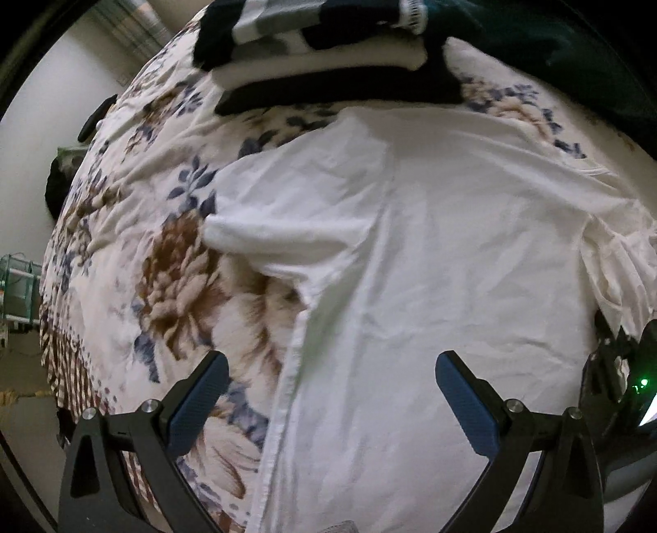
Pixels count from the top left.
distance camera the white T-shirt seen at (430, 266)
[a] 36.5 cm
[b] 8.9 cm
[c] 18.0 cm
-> c
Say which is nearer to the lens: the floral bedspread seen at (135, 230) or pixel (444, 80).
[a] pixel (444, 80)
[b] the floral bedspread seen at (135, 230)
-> a
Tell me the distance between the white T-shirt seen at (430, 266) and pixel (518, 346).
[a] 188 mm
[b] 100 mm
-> b
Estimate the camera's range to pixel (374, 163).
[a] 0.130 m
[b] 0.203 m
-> b
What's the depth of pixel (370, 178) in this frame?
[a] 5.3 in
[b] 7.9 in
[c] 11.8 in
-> b
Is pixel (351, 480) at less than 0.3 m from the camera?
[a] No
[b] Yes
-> b
